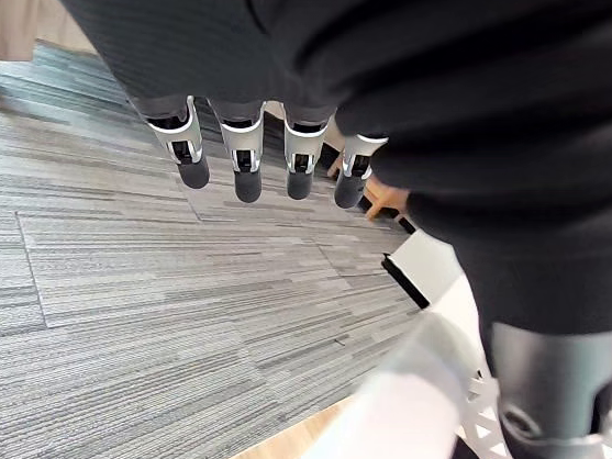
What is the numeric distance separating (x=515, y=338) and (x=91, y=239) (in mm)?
866

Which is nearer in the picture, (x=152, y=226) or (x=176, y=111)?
(x=176, y=111)

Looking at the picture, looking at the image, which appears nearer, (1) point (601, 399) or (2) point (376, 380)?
(1) point (601, 399)

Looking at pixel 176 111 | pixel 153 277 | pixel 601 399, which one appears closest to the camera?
pixel 601 399

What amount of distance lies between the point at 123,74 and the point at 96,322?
696 millimetres

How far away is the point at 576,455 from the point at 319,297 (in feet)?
3.164

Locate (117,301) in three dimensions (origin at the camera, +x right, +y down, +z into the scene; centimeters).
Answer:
(-38.8, 14.8, 67.6)

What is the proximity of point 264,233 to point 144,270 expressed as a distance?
1.407ft

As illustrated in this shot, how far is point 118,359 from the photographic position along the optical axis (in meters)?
0.594

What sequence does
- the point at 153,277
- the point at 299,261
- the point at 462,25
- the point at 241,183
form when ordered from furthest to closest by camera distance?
1. the point at 299,261
2. the point at 153,277
3. the point at 241,183
4. the point at 462,25

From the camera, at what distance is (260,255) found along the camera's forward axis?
3.337 ft

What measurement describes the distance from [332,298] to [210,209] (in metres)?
0.482

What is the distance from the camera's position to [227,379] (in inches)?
26.62

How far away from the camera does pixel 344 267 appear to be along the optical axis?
4.056 ft

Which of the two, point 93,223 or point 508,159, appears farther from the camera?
point 93,223

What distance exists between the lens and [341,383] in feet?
2.687

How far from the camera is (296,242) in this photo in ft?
3.887

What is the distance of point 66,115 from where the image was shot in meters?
1.026

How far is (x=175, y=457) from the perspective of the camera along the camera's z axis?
0.529 metres

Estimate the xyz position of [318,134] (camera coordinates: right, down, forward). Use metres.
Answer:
(0.005, -0.043, 0.150)

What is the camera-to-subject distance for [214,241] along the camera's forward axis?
0.957 metres

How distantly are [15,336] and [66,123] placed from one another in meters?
0.713

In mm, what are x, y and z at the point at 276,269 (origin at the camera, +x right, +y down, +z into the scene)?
(-93, 124, 1006)
